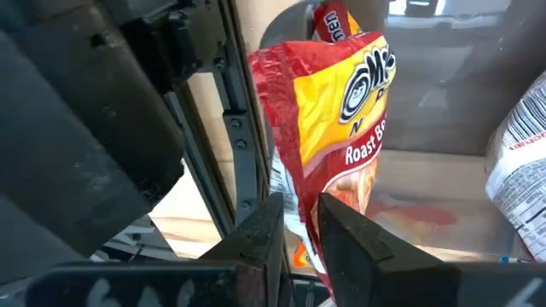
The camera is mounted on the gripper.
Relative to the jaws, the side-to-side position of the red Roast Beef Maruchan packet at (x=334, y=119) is 0.4 inches right.
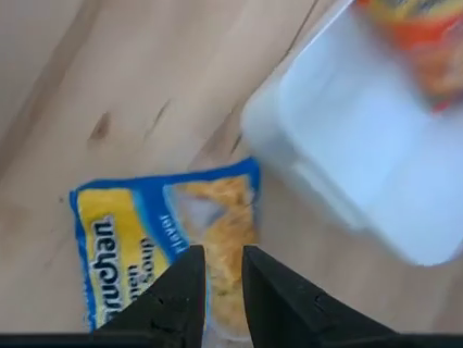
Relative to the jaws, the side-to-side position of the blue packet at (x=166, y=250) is 1.0 inches left.
